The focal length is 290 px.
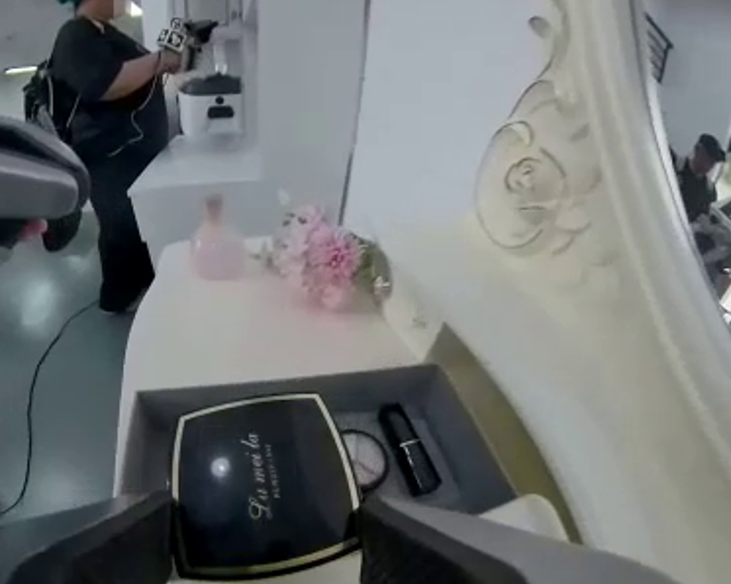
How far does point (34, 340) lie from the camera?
0.821m

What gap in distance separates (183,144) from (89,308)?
945mm

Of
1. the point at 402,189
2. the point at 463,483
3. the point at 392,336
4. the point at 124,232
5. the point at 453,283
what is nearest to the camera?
the point at 463,483

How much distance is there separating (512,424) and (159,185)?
865mm

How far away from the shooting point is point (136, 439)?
5.13 inches

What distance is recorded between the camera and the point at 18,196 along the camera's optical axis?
7.6 centimetres

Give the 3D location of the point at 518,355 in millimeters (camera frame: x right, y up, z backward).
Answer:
(120, -44, -231)

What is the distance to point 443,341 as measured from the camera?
0.981 feet

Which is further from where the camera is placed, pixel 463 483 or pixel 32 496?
pixel 32 496

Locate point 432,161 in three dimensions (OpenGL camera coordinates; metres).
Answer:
(0.109, 0.201, -0.478)

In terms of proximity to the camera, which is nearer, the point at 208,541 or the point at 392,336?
the point at 208,541

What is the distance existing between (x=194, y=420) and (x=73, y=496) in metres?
1.006

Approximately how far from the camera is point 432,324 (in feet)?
0.976

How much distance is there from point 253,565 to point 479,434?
182 millimetres

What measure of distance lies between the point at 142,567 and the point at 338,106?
870 mm

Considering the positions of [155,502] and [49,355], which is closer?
[155,502]

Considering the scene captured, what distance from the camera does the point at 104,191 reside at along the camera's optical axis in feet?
2.621

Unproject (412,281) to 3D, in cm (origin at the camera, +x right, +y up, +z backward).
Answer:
(4.4, 1.0, -29.4)

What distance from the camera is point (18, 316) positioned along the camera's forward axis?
2.904 ft

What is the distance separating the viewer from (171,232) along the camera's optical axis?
716 mm

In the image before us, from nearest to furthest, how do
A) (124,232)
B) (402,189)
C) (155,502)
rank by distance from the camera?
(155,502) < (402,189) < (124,232)

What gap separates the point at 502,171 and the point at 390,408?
0.279m

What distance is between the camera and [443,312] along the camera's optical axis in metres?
0.260
